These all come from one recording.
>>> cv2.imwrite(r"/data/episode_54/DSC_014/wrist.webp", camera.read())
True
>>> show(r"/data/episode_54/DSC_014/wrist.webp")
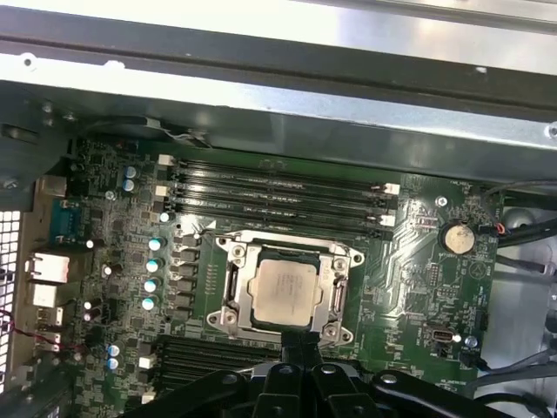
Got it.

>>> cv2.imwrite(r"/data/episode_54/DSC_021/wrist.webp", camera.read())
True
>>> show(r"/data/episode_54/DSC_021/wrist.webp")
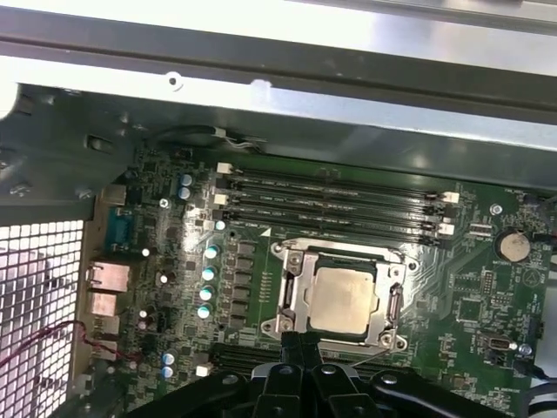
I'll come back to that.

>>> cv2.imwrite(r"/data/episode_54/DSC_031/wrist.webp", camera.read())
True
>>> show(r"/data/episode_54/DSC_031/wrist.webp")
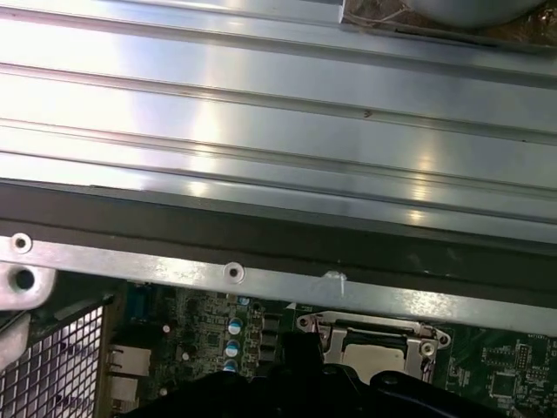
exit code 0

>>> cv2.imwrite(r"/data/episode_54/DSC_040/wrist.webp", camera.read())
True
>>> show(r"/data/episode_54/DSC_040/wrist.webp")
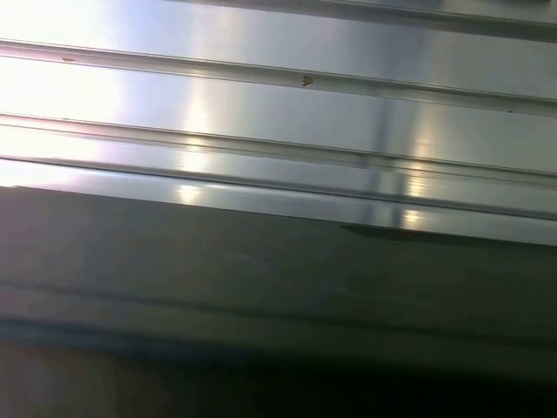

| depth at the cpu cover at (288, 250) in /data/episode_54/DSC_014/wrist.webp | 236 mm |
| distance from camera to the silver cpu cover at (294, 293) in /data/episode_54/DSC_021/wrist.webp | 234 mm |
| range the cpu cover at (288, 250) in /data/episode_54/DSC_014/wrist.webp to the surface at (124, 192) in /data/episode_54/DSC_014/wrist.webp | 121 mm |
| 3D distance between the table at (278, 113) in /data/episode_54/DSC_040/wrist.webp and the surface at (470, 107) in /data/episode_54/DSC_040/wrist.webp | 108 mm |
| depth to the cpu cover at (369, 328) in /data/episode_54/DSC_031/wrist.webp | 226 mm |
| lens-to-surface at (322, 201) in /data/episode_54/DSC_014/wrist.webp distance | 237 mm |
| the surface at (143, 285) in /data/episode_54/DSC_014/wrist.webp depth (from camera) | 242 mm |
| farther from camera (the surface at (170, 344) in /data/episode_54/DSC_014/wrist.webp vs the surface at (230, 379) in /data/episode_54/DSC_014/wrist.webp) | the surface at (170, 344) in /data/episode_54/DSC_014/wrist.webp |
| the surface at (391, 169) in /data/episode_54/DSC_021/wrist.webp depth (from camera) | 234 mm |
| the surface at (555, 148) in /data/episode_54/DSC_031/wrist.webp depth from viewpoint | 253 mm |
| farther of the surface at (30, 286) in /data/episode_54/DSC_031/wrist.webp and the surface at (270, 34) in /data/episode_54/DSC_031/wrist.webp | the surface at (270, 34) in /data/episode_54/DSC_031/wrist.webp |
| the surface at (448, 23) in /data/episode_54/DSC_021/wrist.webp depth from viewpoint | 258 mm |
